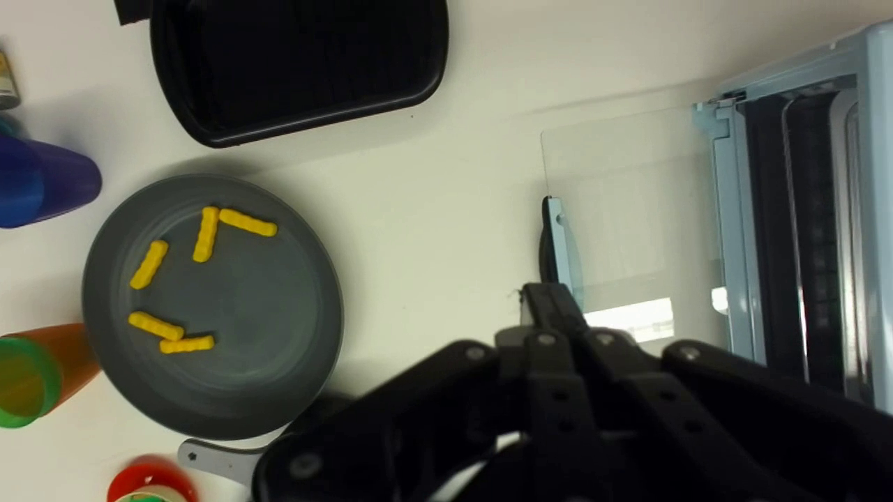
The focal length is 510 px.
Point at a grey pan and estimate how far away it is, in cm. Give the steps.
Pixel: (255, 297)
Edges: (95, 240), (329, 373)
Span in pixels = sqrt((329 - 95)^2 + (373 - 240)^2) = 269 px
Real span ≈ 24.8 cm
Distance from the camera = focal length * real span / span in pixels = 510 * 24.8 / 269 = 47.0 cm
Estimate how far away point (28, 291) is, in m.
0.519
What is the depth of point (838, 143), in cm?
33.9
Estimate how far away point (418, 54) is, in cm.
44.0
